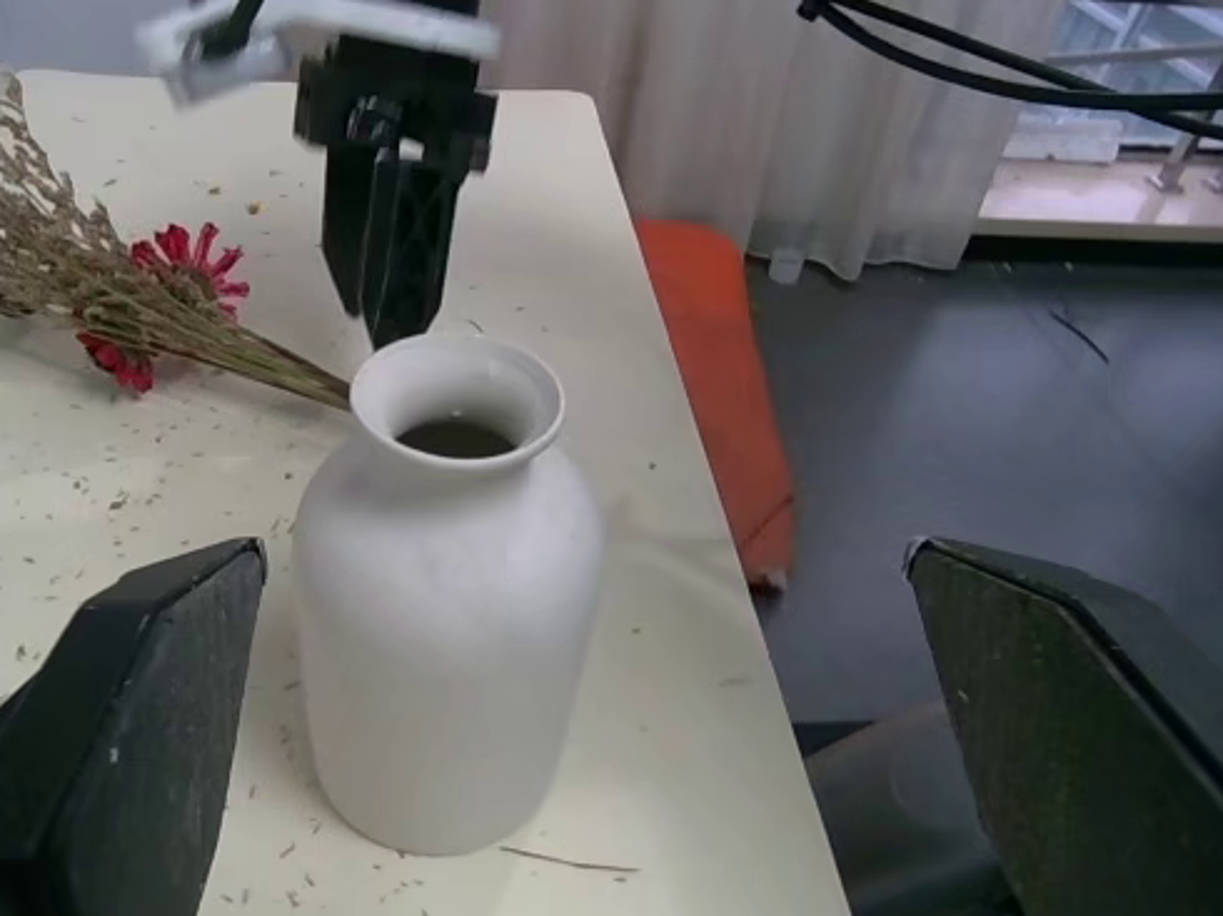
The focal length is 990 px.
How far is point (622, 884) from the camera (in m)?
0.27
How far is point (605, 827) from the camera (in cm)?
28.3
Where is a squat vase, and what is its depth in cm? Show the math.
Location: (438, 600)
Edge pixels: (295, 574), (592, 616)
Apparent span = √((592 − 295)² + (616 − 574)²) = 300 px
Physical span ≈ 7.0 cm
Depth = focal length × physical span / apparent span = 990 × 7.0 / 300 = 23.1 cm
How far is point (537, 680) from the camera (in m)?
0.23
